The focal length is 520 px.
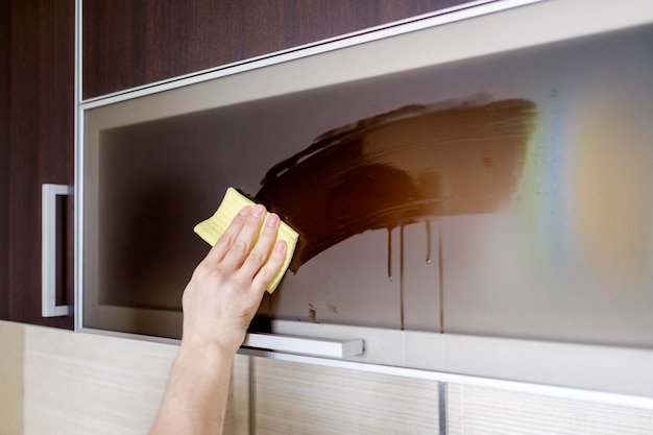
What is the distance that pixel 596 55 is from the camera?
436 millimetres

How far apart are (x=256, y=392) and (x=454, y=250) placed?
604 mm

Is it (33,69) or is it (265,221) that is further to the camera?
(33,69)

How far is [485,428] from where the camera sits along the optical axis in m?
0.72

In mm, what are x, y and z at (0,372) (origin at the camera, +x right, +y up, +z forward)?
(-907, -432, 1446)

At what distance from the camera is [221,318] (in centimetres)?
62

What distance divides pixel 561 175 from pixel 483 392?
39cm

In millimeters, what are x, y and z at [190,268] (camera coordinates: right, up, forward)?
(-181, -68, 693)

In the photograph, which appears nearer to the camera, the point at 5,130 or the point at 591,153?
the point at 591,153

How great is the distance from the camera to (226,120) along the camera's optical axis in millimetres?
664

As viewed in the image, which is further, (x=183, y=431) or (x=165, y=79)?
(x=165, y=79)

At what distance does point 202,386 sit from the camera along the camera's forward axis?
0.61m

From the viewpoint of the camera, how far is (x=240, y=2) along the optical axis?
65 cm

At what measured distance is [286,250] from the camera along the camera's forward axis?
1.99 feet

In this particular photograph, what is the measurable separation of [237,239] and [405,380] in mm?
350

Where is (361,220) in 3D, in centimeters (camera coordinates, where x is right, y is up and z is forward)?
(4, 0, 55)

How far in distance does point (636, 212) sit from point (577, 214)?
0.04 meters

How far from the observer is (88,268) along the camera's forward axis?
0.83 meters

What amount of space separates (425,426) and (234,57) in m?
0.58

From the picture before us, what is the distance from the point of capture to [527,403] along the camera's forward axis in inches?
27.0

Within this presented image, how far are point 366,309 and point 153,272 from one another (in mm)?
343

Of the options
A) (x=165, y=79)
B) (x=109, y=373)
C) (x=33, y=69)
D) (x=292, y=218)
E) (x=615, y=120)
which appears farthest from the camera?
(x=109, y=373)

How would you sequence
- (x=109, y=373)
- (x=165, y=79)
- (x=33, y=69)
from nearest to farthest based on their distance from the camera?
1. (x=165, y=79)
2. (x=33, y=69)
3. (x=109, y=373)
